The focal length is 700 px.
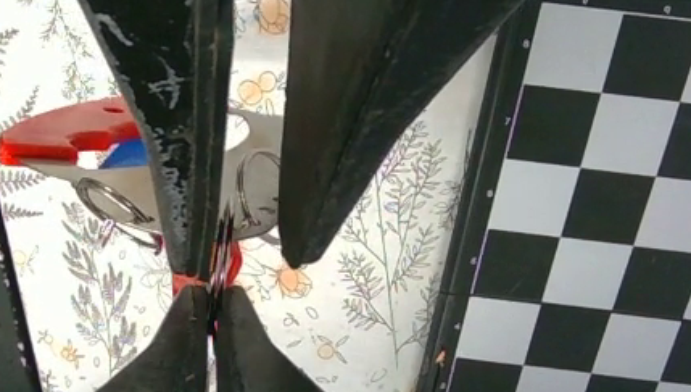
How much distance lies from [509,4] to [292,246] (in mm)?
59

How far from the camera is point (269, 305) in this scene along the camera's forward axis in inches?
14.99

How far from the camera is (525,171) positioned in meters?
0.350

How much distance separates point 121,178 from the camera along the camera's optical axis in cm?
15.7

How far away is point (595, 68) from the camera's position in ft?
1.107

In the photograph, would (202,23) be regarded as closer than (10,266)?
Yes

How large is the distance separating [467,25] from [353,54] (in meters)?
0.015

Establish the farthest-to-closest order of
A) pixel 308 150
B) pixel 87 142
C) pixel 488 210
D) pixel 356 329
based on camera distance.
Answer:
1. pixel 356 329
2. pixel 488 210
3. pixel 87 142
4. pixel 308 150

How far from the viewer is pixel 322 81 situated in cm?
10.5

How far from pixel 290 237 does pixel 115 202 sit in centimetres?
5.2

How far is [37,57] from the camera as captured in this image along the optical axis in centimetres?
32.5

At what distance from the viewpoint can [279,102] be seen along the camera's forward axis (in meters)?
0.346

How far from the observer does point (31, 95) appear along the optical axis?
0.330 metres

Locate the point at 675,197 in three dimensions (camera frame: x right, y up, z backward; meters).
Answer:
(0.153, -0.001, -0.361)

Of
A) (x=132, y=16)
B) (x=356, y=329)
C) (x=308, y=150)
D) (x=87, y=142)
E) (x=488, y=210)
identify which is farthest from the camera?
(x=356, y=329)

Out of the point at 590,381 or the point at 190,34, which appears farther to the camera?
the point at 590,381

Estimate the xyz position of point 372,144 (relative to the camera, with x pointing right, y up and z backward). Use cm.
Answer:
(0.3, 0.7, -10.1)

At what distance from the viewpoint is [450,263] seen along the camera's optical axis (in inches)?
14.38

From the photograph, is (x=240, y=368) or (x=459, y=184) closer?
(x=240, y=368)

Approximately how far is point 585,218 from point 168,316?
0.283 metres

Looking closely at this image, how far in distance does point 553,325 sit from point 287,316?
13.6 centimetres

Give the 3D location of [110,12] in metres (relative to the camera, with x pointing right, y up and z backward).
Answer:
(-0.025, 0.020, -0.072)

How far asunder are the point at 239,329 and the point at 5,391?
1.110ft
